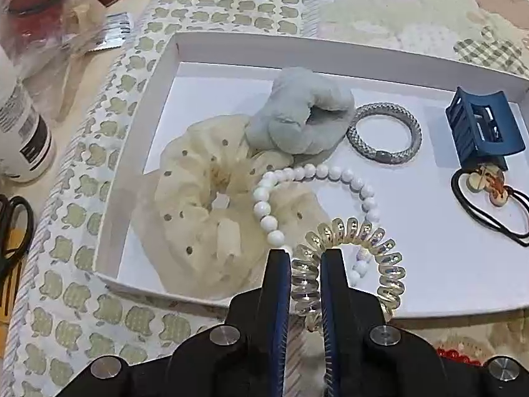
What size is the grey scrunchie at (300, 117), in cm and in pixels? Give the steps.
Physical size: about 5.6 cm
Edges: (287, 154), (317, 74)
Apparent size = sqrt((317 - 287)^2 + (154 - 74)^2) = 85 px
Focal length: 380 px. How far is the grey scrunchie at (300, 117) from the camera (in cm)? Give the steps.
Depth = focal length * physical size / apparent size = 380 * 5.6 / 85 = 25.0 cm
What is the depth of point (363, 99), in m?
0.317
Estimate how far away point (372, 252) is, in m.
0.132
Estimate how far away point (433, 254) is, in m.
0.248
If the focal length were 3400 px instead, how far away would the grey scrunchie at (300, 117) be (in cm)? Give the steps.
Depth = focal length * physical size / apparent size = 3400 * 5.6 / 85 = 224.0 cm
